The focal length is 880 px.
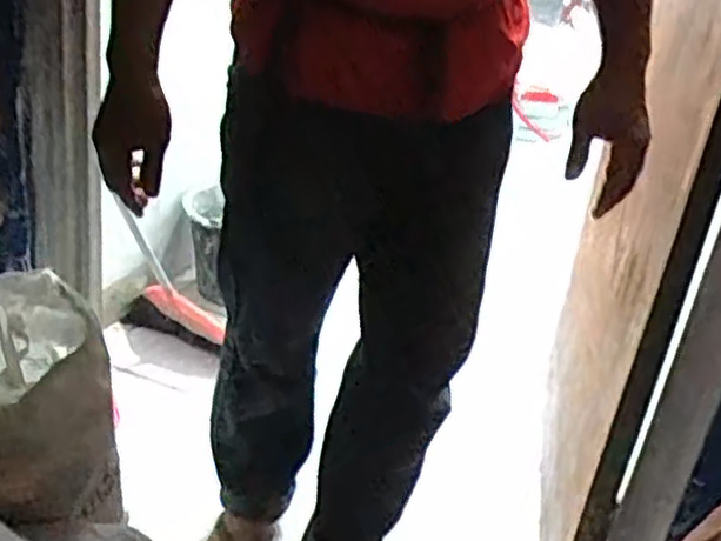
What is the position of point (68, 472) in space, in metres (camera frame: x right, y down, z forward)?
(-0.305, 0.211, 0.908)

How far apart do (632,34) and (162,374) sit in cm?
112.9

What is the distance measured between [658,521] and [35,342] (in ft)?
2.46

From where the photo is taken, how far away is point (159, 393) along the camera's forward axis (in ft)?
5.64

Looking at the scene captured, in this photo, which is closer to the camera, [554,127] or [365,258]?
[365,258]

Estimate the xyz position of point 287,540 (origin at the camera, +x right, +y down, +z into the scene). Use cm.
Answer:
(-11.4, 42.1, 136.4)

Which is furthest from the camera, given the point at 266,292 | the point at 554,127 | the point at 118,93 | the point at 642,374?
the point at 554,127

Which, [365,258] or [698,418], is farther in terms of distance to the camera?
[365,258]

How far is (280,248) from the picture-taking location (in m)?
1.12

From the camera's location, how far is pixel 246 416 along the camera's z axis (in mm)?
1237

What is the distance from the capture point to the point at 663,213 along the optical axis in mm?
1057

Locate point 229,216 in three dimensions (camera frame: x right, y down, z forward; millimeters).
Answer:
(-162, -66, 1083)

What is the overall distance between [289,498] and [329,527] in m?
0.12

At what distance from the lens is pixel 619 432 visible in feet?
3.66

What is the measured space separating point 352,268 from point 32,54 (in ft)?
1.72

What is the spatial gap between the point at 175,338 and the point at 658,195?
3.597ft

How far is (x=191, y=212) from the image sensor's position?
1.99m

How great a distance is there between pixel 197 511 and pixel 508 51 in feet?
3.95

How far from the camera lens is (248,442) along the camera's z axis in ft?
4.18

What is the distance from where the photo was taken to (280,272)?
1147 millimetres

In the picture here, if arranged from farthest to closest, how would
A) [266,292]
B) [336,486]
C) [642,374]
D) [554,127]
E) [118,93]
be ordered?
[554,127], [336,486], [266,292], [642,374], [118,93]

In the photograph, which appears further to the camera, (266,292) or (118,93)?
(266,292)

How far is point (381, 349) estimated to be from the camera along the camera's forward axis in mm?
1241
